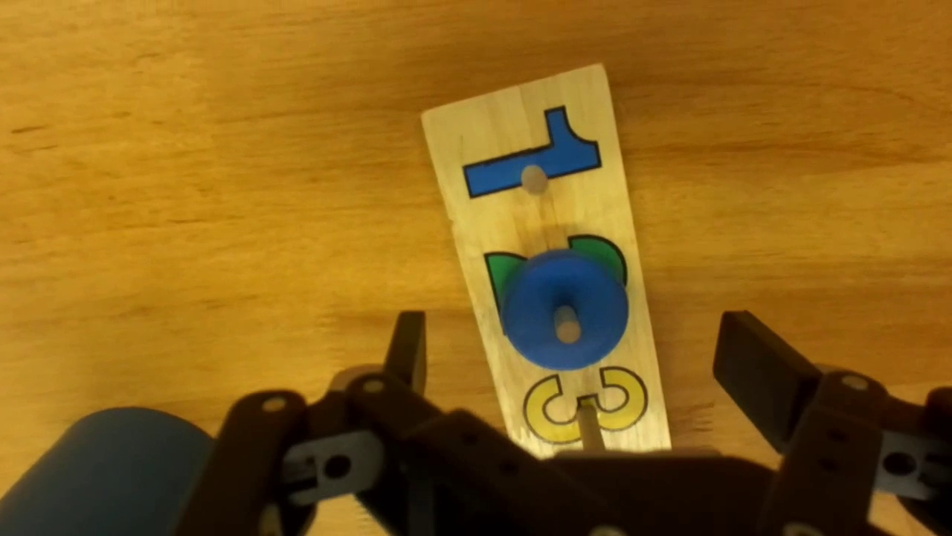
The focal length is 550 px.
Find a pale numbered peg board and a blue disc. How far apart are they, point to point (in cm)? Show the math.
Pale numbered peg board: pixel (540, 123), depth ~ 16.4 cm
Blue disc: pixel (560, 280), depth ~ 16.9 cm
Gap in the image plane ~ 4.8 cm
Depth gap = 16.9 - 16.4 = 0.5 cm
Straight-line distance = sqrt(gap in the image plane**2 + depth gap**2) = sqrt(4.8**2 + 0.5**2) = 4.8 cm
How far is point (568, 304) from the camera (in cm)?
17.1
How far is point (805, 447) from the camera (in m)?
0.089
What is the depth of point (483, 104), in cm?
16.4
